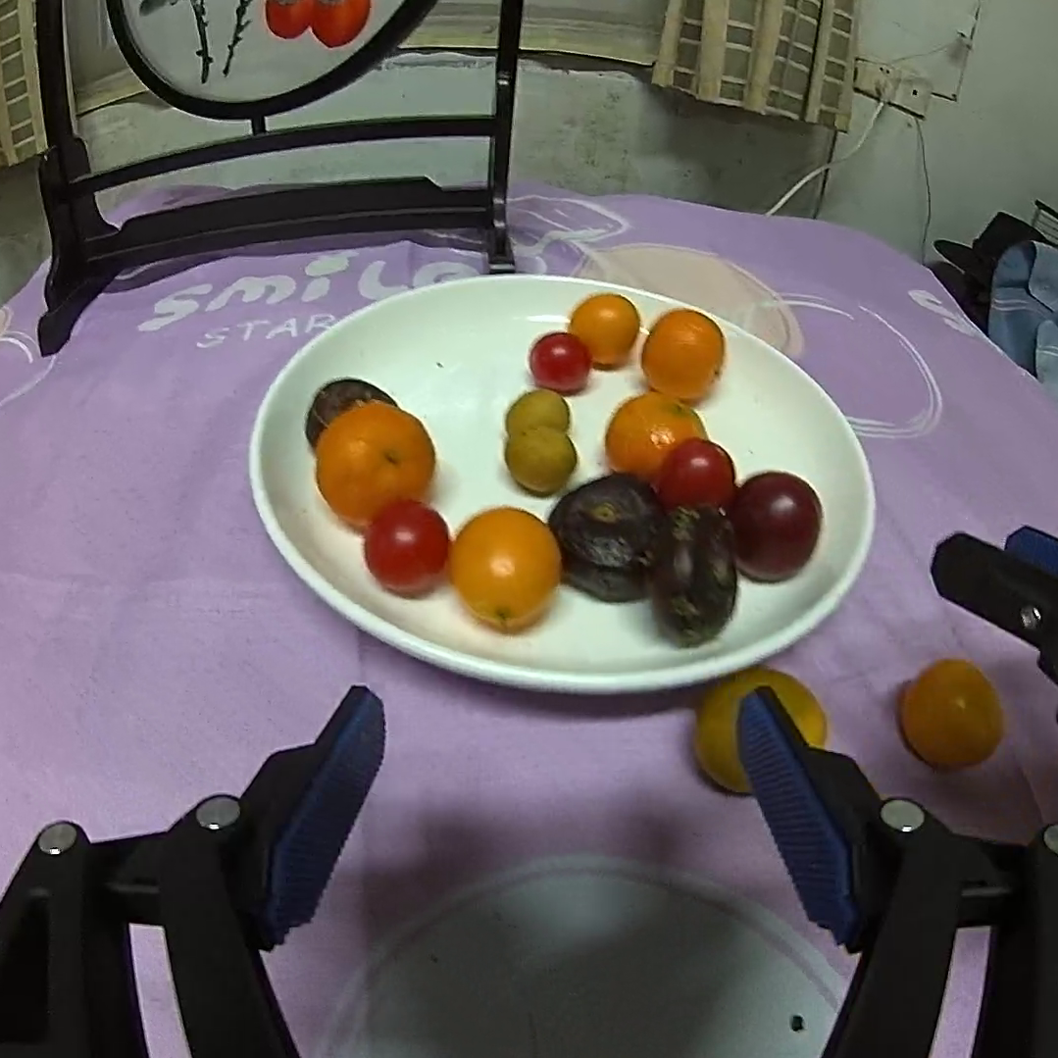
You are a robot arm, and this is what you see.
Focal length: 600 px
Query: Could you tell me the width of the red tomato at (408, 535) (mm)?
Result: 27
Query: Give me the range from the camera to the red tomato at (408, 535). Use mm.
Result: 181
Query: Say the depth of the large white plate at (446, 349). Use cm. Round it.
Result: 30
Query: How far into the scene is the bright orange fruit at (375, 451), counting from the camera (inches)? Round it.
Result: 8
